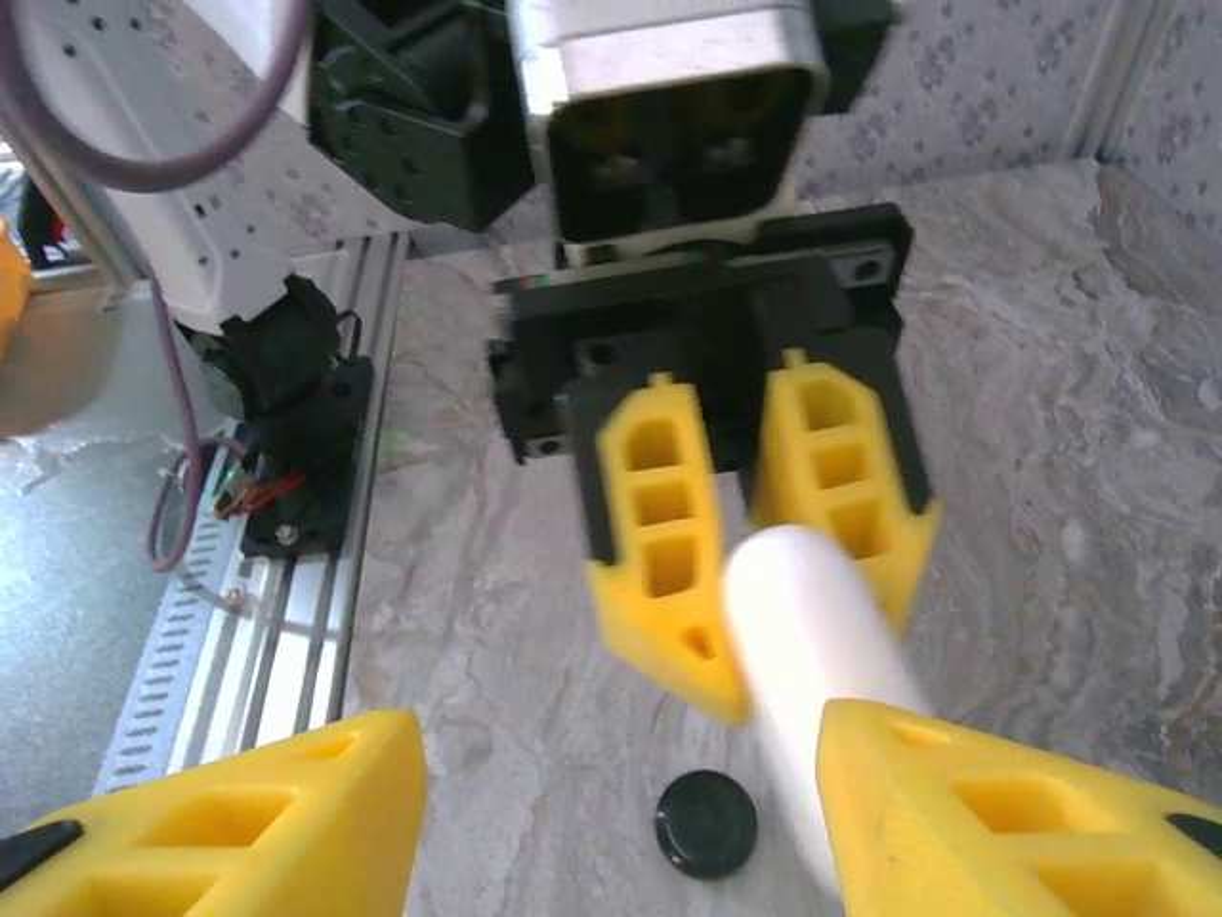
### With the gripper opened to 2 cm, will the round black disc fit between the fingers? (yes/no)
No

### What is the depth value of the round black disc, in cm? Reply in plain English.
Depth: 35.1 cm.

